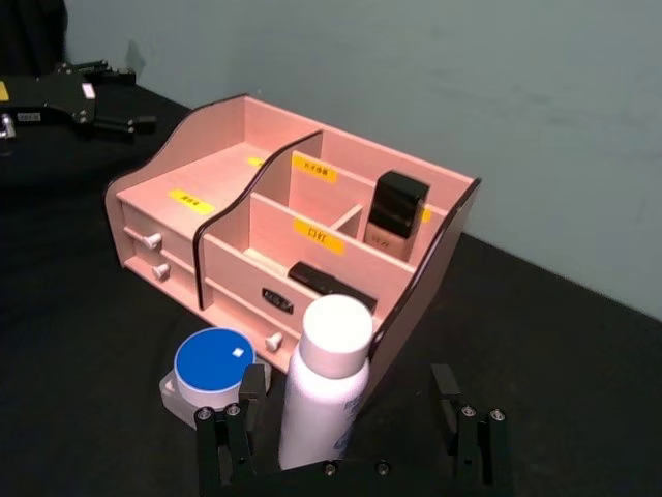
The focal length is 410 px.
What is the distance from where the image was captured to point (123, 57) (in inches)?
32.50

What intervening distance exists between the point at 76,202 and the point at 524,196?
0.545 meters

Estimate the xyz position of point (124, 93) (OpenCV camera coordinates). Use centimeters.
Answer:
(-39.5, -30.1, 78.3)

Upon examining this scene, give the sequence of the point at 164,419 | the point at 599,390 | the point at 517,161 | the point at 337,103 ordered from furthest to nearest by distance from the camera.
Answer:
the point at 337,103
the point at 517,161
the point at 599,390
the point at 164,419

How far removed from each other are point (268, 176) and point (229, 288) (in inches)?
4.17

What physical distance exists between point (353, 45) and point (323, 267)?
0.344 metres

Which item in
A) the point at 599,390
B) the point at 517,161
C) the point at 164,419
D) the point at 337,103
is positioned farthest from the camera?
the point at 337,103

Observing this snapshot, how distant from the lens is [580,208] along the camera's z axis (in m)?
0.466

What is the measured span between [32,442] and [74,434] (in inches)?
0.98

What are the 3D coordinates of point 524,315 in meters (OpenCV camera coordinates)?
(0.208, 0.071, 0.430)

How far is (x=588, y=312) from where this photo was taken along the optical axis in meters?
0.445

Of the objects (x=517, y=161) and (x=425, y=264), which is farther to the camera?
(x=517, y=161)

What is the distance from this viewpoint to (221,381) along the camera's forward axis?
0.262 metres

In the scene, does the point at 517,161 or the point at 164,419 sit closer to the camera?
the point at 164,419

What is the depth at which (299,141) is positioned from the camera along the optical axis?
39.2cm

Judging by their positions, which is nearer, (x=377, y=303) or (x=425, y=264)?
(x=425, y=264)

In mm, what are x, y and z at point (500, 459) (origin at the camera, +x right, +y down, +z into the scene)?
(51, 63, 121)

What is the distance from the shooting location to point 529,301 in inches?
17.62

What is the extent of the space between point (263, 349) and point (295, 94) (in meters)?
0.425

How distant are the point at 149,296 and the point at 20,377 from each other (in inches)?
4.47

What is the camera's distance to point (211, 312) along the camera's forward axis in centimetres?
37.3

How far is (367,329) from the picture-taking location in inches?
7.79

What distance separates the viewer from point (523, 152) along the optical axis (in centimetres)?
47.4
